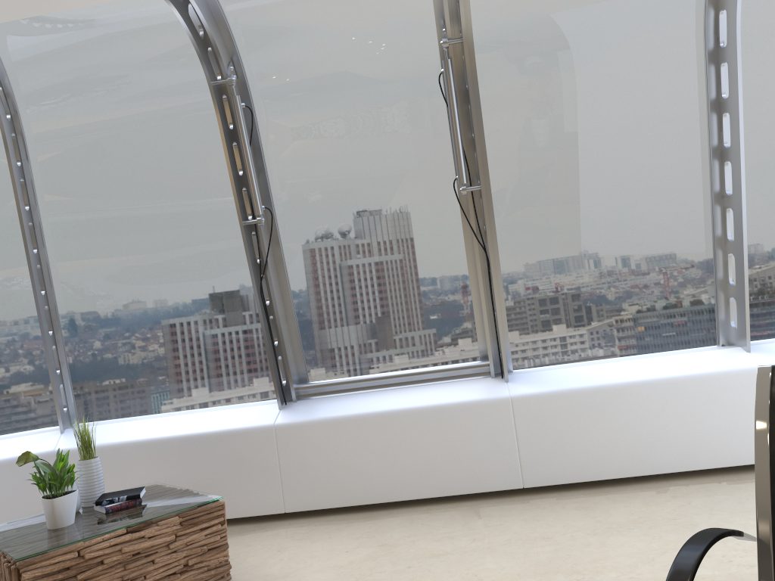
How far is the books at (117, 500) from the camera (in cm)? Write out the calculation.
Edges: (94, 502), (145, 493)
True span ≈ 26.8 cm
Apparent span = √((145 − 94)² + (502 − 493)²) = 52 px
Focal length ≈ 670 px
Depth = focal length × true span / apparent span = 670 × 26.8 / 52 = 345.3 cm
